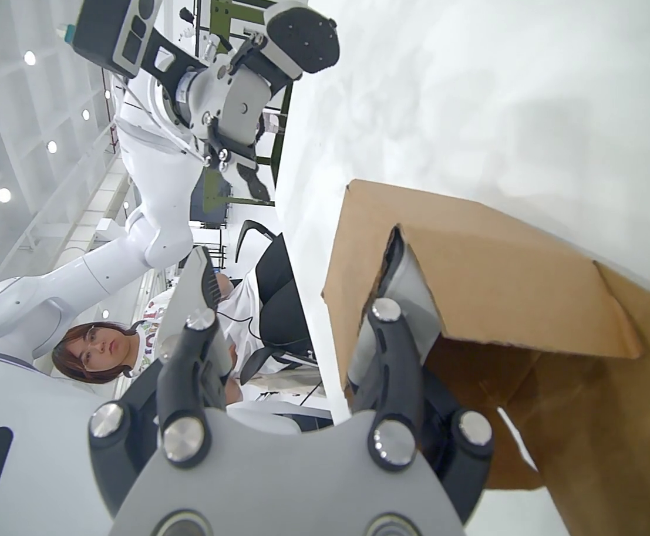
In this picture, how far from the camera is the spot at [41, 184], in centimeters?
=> Depth: 370.3 cm.
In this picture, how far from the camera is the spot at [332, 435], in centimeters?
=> Depth: 6.3 cm.
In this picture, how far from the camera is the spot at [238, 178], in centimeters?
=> Depth: 20.2 cm.
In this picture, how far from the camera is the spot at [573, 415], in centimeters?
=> Depth: 11.5 cm.
